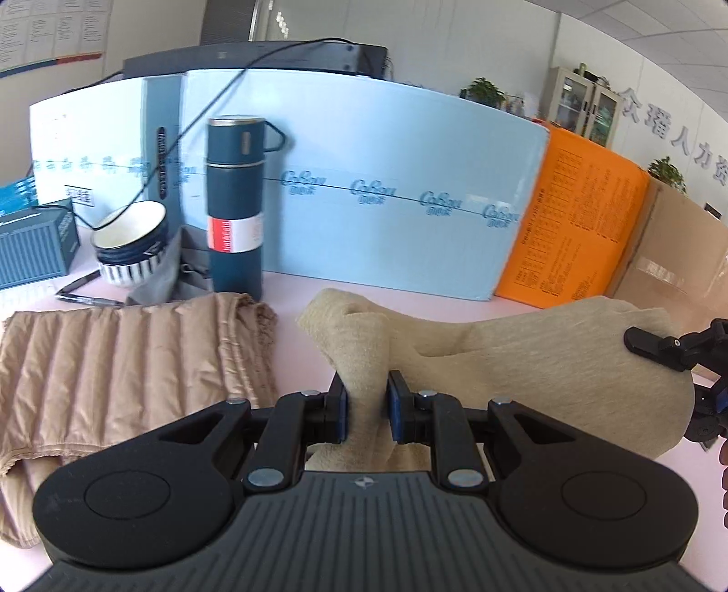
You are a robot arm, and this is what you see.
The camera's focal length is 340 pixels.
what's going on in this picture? a black gripper is in front of a beige cloth on a pale table, with another gripper holding the cloth at the right and various items behind it.
Not the pixel distance, the real one: how far is the printed box @ [569, 227] from the table @ [291, 291]? 16.8 inches
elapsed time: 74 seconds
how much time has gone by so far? 74 seconds have gone by.
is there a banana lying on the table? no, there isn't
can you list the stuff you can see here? beige cloth, a quilted tan garment, a dark flask, a cup-like container, pens, a light blue box, an orange printed panel, a cardboard box, plants and black grippers.
